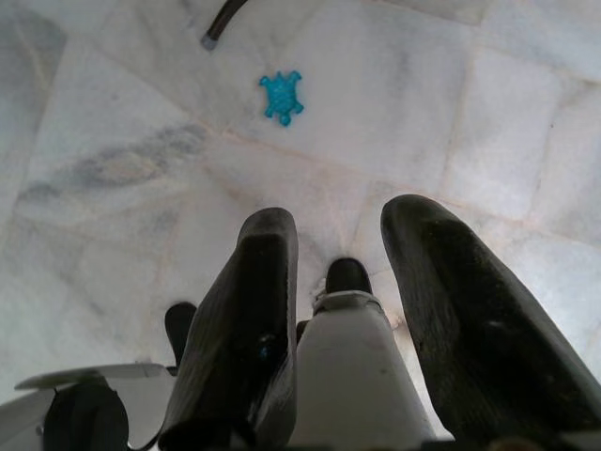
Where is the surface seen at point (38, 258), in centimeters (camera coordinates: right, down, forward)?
(-48.3, 7.1, 68.5)

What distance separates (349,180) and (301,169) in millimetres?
82

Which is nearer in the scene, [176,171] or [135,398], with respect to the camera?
[135,398]

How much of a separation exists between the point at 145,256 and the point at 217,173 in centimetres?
19.4

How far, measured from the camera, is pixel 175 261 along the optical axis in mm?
655

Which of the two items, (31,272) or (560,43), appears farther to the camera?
(31,272)

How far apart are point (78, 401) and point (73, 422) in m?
0.015

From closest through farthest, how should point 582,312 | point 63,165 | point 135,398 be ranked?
point 135,398 < point 582,312 < point 63,165

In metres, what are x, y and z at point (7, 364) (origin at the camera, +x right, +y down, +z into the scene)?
(-0.539, 0.264, 0.687)

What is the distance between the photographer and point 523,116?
604 mm

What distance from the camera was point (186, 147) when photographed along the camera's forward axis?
0.656m

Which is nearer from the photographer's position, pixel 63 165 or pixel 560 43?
pixel 560 43

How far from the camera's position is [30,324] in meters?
0.685

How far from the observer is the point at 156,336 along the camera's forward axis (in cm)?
65.3

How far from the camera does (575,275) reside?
59.3 centimetres

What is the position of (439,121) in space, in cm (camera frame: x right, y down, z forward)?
(22.4, -16.0, 61.5)

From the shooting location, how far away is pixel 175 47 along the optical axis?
0.665m

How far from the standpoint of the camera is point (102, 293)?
667 millimetres

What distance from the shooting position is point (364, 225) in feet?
2.033

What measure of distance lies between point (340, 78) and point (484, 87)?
23.3 centimetres

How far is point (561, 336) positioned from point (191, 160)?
2.123ft

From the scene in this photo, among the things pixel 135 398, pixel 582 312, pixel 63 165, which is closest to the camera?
pixel 135 398

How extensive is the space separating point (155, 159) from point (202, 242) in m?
0.170
